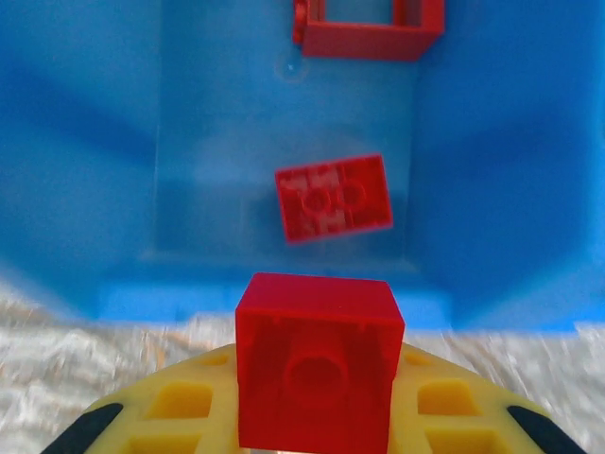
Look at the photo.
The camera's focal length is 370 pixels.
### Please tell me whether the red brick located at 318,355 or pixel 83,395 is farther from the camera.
pixel 83,395

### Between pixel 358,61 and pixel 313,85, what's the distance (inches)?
1.0

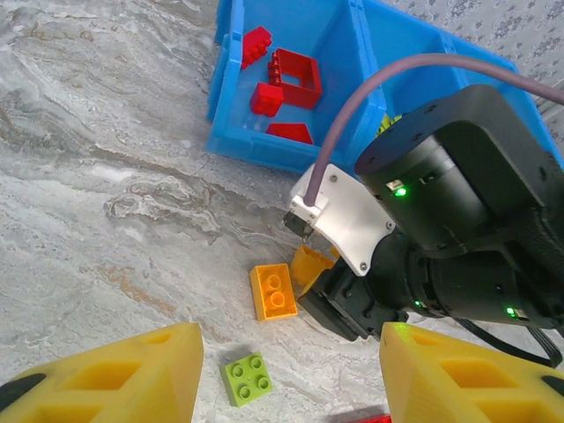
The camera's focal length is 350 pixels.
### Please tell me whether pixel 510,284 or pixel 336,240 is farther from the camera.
pixel 336,240

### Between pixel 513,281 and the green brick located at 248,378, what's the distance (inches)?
8.0

